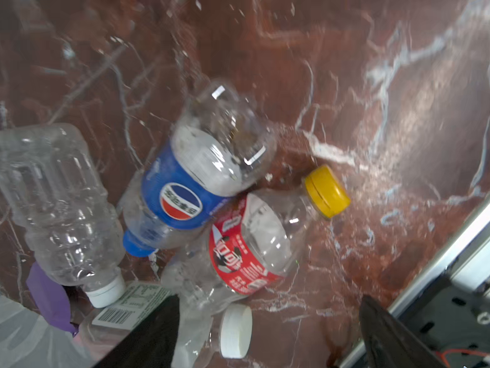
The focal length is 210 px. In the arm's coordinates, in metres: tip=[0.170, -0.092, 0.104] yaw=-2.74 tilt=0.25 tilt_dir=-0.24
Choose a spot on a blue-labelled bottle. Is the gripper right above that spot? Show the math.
Blue-labelled bottle: at (217, 153)
Spot straight below the gripper: (282, 252)
Error right in the image: about -0.037 m
Error up in the image: about 0.057 m
Image right, in the arm's axes = (cos(yaw), sin(yaw)) = (cos(-2.74), sin(-2.74)) = (-0.920, -0.391)
Image up, in the arm's axes = (-sin(yaw), cos(yaw)) = (0.391, -0.920)
Move = error right * image right + error up * image up = -0.037 * (-0.920, -0.391) + 0.057 * (0.391, -0.920) = (0.056, -0.038) m
Goal = tip + move = (0.170, -0.092) + (0.056, -0.038) = (0.226, -0.130) m
Length of the move = sqrt(0.056^2 + (-0.038)^2) = 0.068 m
Lined up (within 0.02 m)? 0.068 >= 0.02, so no
